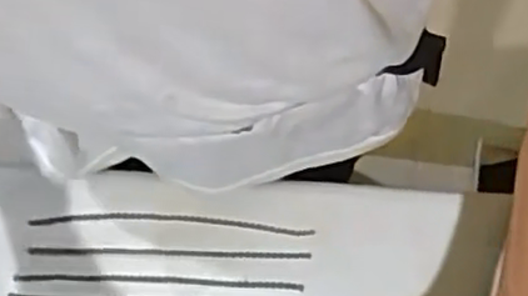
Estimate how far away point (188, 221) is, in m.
0.682
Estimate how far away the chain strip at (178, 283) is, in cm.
67.2
